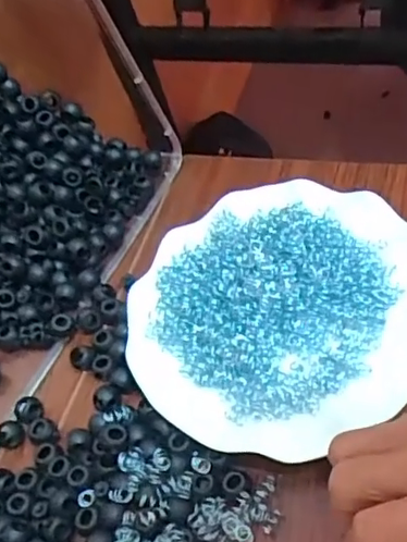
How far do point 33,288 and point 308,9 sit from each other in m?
1.500

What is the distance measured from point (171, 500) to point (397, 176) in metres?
0.270

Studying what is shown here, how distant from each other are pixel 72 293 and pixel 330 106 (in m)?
1.051

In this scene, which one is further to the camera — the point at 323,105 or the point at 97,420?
the point at 323,105

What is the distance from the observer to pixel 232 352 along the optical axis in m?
0.346

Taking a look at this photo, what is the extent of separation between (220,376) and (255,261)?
7.2 cm

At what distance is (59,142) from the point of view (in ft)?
1.534

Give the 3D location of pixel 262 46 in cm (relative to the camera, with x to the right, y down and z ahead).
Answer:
(6.3, -22.7, 63.4)

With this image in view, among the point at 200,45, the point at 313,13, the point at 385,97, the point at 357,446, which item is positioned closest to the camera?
the point at 357,446

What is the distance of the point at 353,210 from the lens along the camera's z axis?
38.6cm

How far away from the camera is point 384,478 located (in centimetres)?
24.0

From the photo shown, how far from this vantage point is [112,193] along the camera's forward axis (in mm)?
463

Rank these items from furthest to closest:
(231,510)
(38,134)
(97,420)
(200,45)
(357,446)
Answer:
(200,45) > (38,134) > (97,420) > (231,510) > (357,446)

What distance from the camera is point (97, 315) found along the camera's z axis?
0.405 metres

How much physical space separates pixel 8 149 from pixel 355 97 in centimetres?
101.4

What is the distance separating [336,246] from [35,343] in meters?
0.201

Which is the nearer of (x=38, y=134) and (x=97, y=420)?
(x=97, y=420)

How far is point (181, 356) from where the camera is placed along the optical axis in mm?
354

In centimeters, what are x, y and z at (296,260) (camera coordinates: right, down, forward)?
(5.6, -0.6, 36.3)

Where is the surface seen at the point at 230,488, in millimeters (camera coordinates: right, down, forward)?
(14, 111, 306)

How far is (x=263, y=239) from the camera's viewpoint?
37.1cm

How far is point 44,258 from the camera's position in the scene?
0.429 metres
